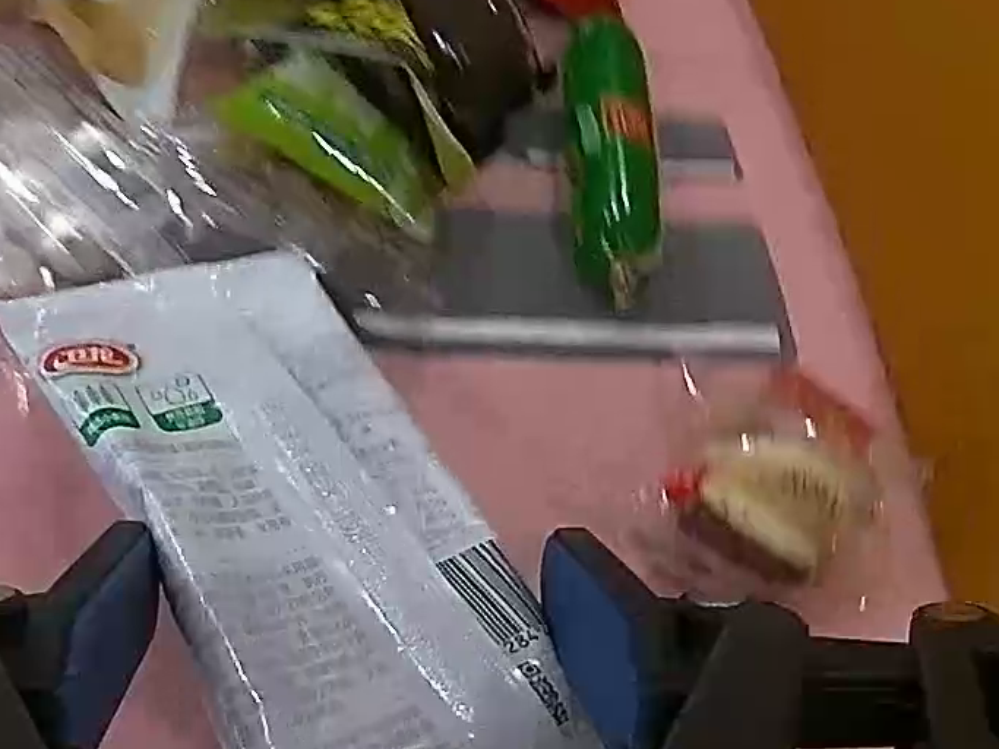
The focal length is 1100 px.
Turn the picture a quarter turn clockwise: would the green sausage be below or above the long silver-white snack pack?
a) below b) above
a
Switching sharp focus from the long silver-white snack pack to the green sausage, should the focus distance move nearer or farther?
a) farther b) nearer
a
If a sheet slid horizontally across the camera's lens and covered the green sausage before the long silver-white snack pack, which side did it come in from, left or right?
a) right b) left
a
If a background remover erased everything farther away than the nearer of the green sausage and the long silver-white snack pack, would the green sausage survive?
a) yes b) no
b
